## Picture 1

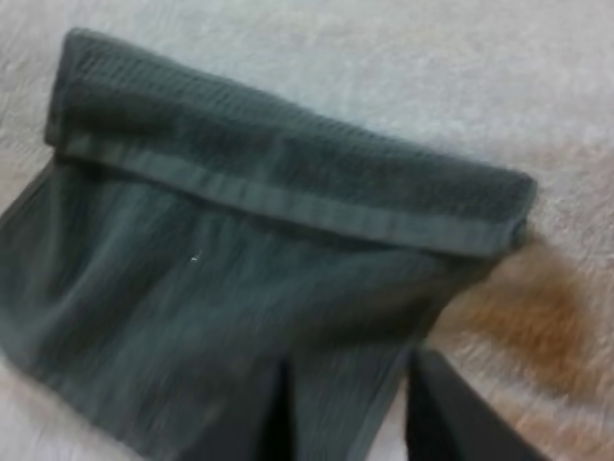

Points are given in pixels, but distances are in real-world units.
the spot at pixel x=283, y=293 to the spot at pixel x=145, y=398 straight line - 10.3 centimetres
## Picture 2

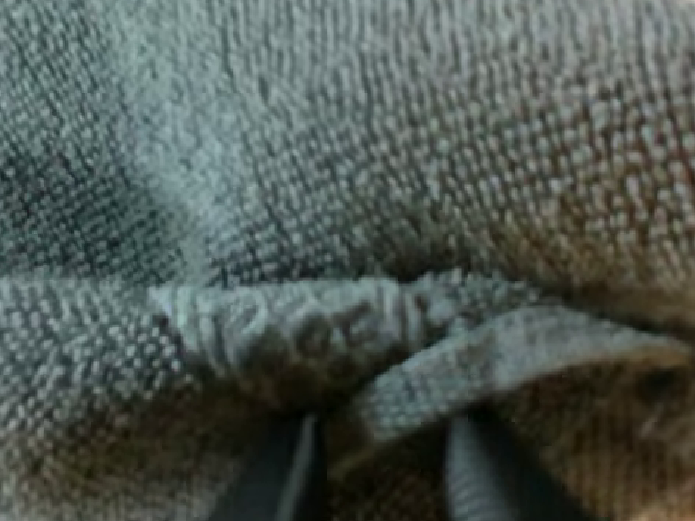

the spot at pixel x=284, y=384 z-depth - 13.1 centimetres
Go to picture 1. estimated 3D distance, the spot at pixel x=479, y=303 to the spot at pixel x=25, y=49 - 36.6 centimetres
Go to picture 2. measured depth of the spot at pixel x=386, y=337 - 12.9 centimetres
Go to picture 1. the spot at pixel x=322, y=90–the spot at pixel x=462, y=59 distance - 8.7 centimetres
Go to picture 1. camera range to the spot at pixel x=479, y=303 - 31.3 centimetres
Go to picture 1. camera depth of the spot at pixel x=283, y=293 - 33.9 centimetres
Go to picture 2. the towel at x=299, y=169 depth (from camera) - 13.6 centimetres
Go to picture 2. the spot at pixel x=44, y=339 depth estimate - 13.3 centimetres
